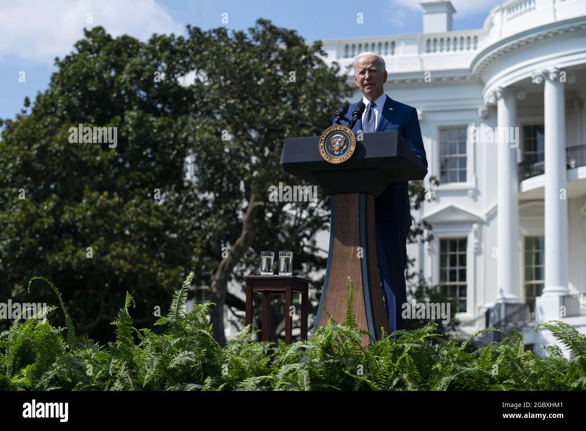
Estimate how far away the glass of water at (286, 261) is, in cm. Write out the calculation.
Edges: (285, 251), (285, 275)
Physical size ~ 19.7 cm
Size in pixels = 275 - 251 = 24 px
Focal length ~ 810 px
Distance = focal length * physical size / size in pixels = 810 * 19.7 / 24 = 664.9 cm
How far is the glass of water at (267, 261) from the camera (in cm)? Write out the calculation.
Edges: (267, 251), (266, 275)
Physical size ~ 19.4 cm
Size in pixels = sqrt((267 - 266)**2 + (275 - 251)**2) = 24 px
Distance = focal length * physical size / size in pixels = 810 * 19.4 / 24 = 654.7 cm
